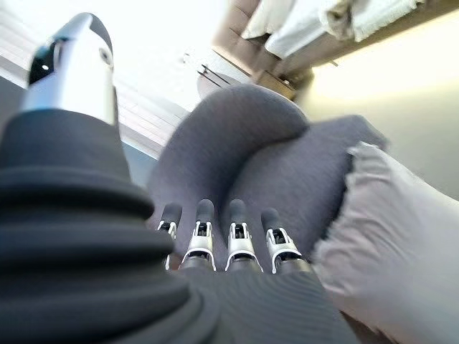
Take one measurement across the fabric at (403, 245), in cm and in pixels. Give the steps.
True span: about 33.4 cm
Edge pixels: (373, 329), (426, 184)
Span in the image = sqrt((426 - 373)^2 + (329 - 184)^2) = 154 px
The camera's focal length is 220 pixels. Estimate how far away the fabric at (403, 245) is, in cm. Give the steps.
Distance = focal length * true span / span in the image = 220 * 33.4 / 154 = 47.7 cm
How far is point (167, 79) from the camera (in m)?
1.966
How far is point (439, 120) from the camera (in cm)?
79.2
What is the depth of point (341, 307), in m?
0.483
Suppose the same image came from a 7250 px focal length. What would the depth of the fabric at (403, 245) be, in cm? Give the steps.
Distance = focal length * true span / span in the image = 7250 * 33.4 / 154 = 1572.4 cm
